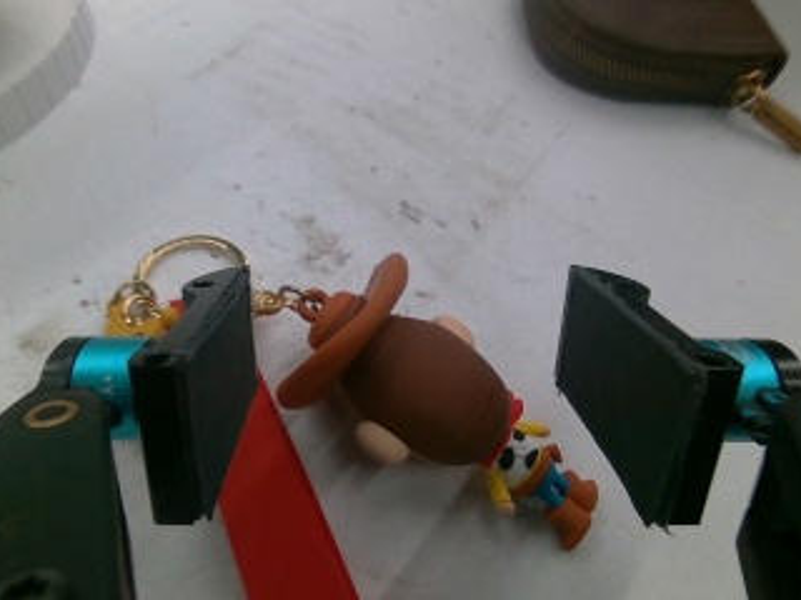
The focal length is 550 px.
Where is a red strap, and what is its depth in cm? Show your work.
Location: (291, 568)
Endpoints: (226, 523), (311, 487)
Span in pixels = sqrt((311 - 226)**2 + (523 - 487)**2) = 92 px
Physical span ~ 1.9 cm
Distance from the camera = focal length * physical span / span in pixels = 550 * 1.9 / 92 = 11.4 cm
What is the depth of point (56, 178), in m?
0.16
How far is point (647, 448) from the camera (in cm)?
7.7
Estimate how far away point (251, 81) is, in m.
0.20
